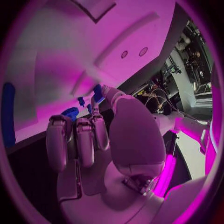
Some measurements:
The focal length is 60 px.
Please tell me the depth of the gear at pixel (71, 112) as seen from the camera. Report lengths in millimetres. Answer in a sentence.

From the lens, the gear at pixel (71, 112) is about 153 mm away.

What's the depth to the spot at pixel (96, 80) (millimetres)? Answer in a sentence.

The camera sees the spot at pixel (96, 80) at a depth of 119 mm.

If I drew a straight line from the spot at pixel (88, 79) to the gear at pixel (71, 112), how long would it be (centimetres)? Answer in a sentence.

The actual distance between the spot at pixel (88, 79) and the gear at pixel (71, 112) is close to 10.0 cm.

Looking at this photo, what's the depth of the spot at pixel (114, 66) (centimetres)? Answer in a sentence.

The spot at pixel (114, 66) lies at roughly 10.6 cm from the camera.

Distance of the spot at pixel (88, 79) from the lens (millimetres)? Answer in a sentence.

Looking through the camera, the spot at pixel (88, 79) is about 98 mm away.

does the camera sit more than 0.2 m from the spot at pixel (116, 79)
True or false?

false

